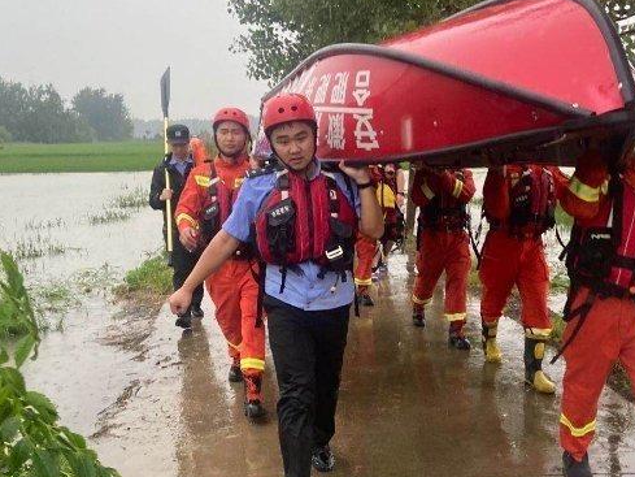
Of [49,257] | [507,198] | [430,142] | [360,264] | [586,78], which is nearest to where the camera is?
[586,78]

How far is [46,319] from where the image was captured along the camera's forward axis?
725 centimetres

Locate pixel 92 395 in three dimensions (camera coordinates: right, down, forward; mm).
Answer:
(-1491, 1048, 4757)

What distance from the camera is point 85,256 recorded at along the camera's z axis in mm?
11565

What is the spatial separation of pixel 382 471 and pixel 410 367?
163 centimetres

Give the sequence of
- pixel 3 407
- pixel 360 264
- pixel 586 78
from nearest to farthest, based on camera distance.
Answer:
pixel 3 407 → pixel 586 78 → pixel 360 264

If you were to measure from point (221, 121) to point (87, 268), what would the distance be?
6.35 meters

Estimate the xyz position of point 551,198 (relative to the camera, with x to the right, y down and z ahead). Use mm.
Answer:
(1525, -261, 4625)

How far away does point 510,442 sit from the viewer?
3.66m

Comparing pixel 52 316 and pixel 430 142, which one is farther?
pixel 52 316

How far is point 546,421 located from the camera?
3925 millimetres

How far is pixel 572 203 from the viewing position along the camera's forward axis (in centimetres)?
302

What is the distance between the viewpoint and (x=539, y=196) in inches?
178

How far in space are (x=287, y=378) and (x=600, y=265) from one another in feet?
4.71

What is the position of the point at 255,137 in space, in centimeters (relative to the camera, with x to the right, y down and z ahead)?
(-45, -73, 530)

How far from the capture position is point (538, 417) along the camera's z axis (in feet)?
13.1

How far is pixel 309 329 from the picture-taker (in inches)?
121

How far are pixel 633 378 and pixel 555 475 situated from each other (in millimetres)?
633

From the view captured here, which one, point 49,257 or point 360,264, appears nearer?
point 360,264

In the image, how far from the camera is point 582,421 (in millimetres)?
3151

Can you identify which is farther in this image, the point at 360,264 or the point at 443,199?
the point at 360,264

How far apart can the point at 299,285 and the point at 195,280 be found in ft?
1.45

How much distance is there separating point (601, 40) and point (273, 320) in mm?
1673
